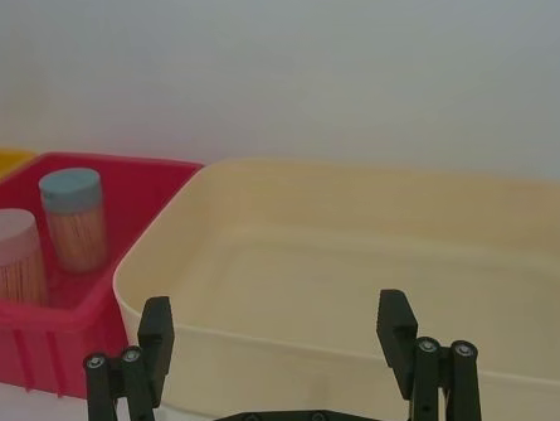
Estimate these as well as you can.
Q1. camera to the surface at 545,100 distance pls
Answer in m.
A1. 0.430 m.

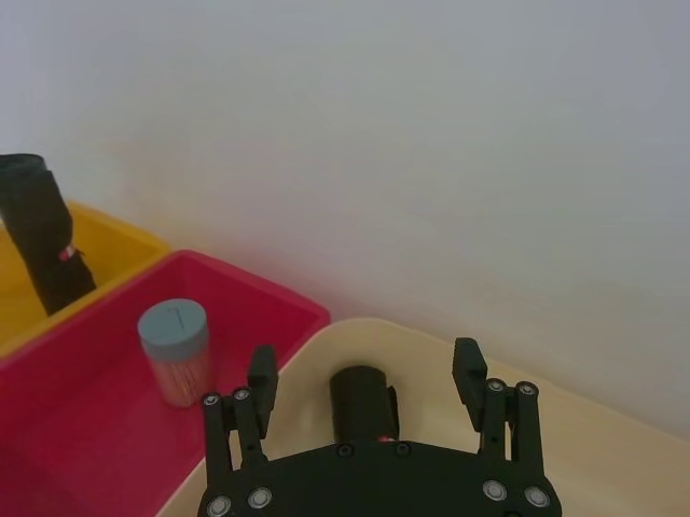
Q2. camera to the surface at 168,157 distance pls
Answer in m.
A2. 0.471 m.

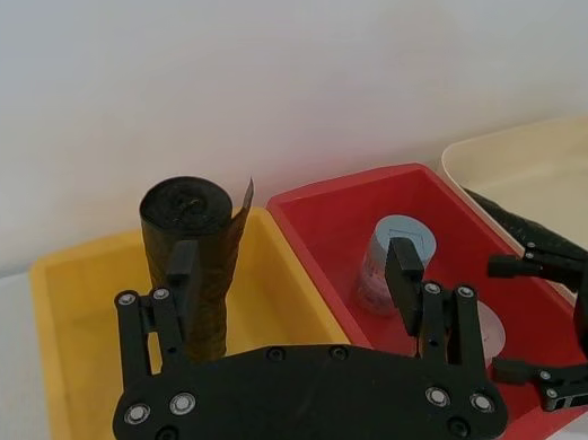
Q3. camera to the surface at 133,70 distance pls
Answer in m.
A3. 0.304 m.

